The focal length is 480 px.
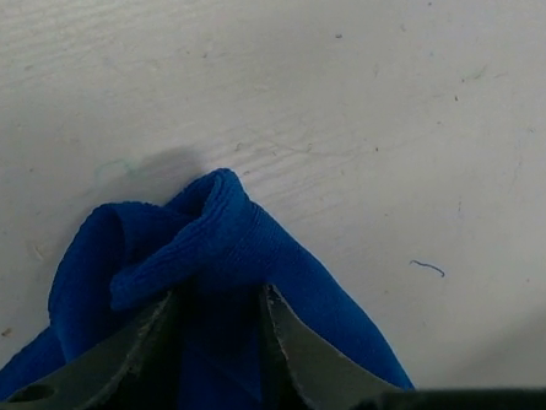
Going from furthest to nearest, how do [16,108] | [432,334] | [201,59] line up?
[432,334]
[201,59]
[16,108]

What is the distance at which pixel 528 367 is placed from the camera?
282 mm

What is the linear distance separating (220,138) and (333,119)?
4.7cm

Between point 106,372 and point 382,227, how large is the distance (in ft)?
0.507

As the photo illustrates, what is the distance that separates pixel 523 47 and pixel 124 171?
188mm

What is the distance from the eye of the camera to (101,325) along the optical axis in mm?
146

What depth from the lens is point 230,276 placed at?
157 millimetres

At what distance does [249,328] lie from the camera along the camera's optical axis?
165 millimetres

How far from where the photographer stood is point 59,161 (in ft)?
0.492

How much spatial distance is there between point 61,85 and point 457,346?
8.76 inches

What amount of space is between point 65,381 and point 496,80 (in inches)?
8.55

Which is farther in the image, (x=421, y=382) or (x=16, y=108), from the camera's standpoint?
(x=421, y=382)

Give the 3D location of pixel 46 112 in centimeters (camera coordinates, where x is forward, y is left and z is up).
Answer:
(14.5, 7.1, 2.9)

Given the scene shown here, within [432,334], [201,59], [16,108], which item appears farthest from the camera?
[432,334]

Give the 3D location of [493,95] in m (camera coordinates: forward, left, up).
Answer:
(0.224, -0.101, 0.050)

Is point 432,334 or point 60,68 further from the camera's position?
point 432,334

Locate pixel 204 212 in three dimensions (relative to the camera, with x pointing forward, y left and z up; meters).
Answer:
(0.155, 0.022, -0.003)

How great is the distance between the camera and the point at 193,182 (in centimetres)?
17.0

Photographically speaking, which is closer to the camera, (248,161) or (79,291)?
(79,291)

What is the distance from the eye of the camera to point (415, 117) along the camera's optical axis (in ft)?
0.679

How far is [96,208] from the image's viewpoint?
0.513ft

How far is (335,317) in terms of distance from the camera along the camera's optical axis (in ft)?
0.578

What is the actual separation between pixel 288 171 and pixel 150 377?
0.373ft
